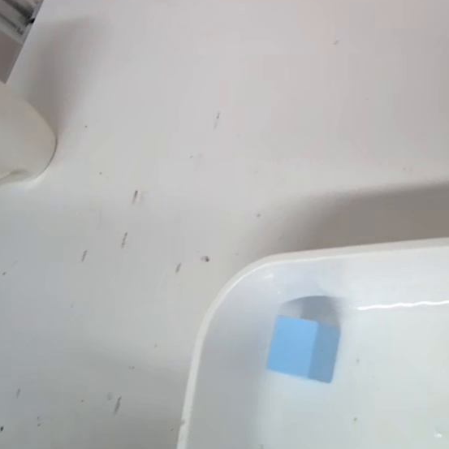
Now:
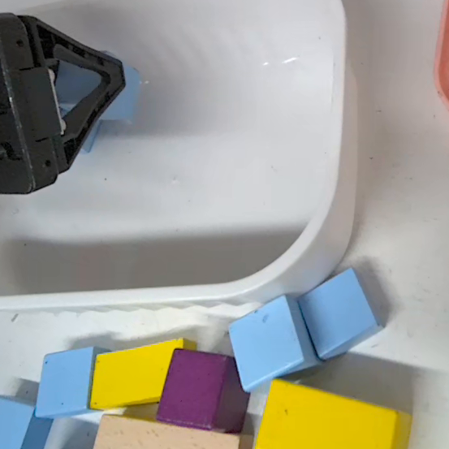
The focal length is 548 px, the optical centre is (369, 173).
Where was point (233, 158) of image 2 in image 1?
out of view
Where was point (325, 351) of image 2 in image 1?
out of view
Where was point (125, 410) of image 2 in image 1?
out of view
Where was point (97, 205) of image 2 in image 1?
out of view
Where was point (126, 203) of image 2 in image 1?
out of view
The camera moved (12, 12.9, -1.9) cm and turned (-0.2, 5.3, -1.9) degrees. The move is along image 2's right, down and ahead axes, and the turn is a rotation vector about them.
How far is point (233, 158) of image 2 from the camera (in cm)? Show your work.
Same point in image 1: out of view, so can't triangulate
Depth by eye ≈ 31.7 cm
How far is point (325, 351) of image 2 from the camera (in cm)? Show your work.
Same point in image 1: out of view, so can't triangulate
Depth by eye ≈ 24.7 cm
